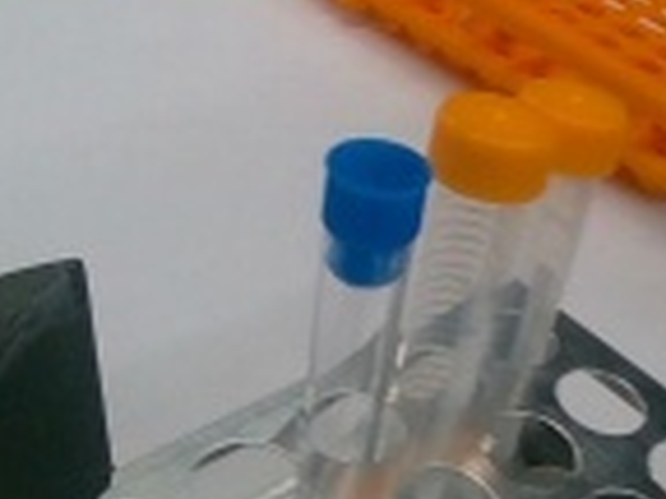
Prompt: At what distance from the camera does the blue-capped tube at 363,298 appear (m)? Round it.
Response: 0.16 meters.

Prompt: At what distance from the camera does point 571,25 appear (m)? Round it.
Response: 0.42 meters.

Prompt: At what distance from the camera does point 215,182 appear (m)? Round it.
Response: 0.37 meters.

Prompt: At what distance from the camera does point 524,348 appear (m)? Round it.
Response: 0.20 meters.

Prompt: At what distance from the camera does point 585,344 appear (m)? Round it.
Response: 0.21 meters.

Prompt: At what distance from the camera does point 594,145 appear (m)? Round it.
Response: 0.17 meters.

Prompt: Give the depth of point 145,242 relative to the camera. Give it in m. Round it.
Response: 0.33 meters.

